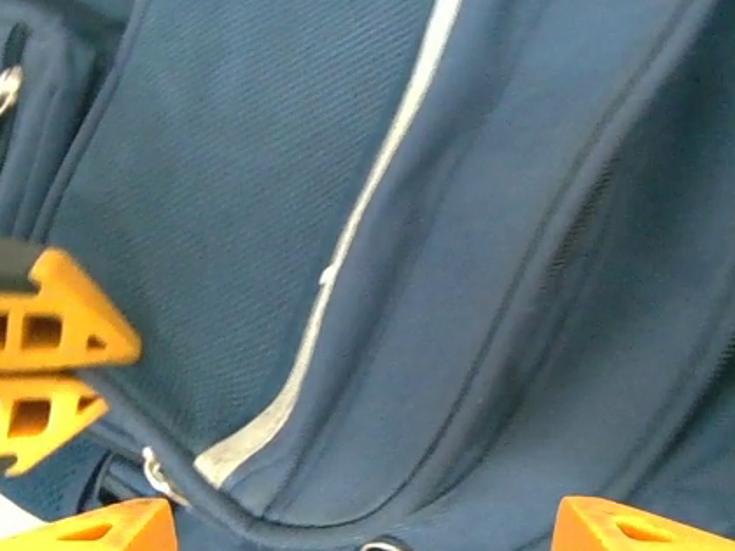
please estimate depth for the point at (42, 270)
(in centimeters) Just the number.
Answer:
17.2
How far is the point at (462, 9) from where the picture was taken, in centimeters? Just the number.
Answer:
15.8
Measure how far the point at (711, 348) and the point at (630, 336) are from each other. (in centimeters) Just the number.
Answer:
1.6
Is it the case that the point at (630, 336) lies farther from the camera than the point at (314, 95)?
Answer:
no
